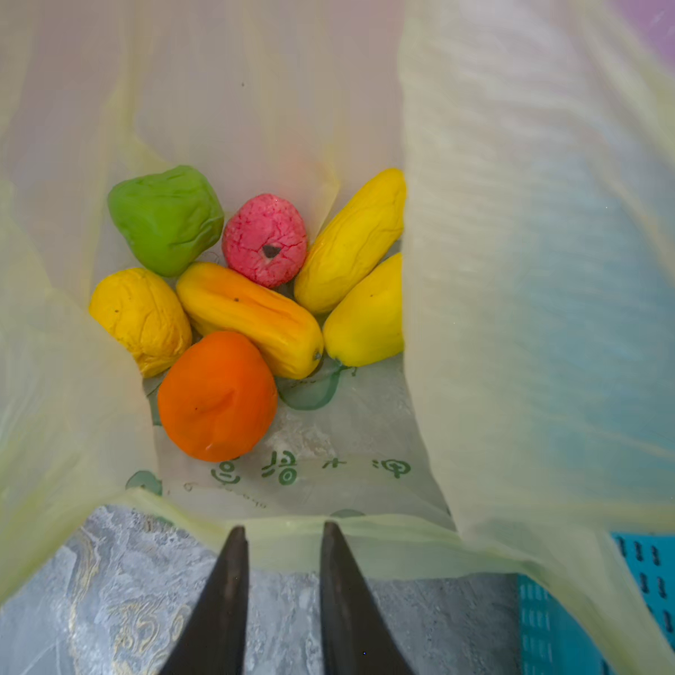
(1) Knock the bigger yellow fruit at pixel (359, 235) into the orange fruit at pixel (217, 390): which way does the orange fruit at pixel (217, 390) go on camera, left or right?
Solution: Left
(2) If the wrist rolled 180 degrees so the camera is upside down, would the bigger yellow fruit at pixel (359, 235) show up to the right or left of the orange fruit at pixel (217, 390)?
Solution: Left
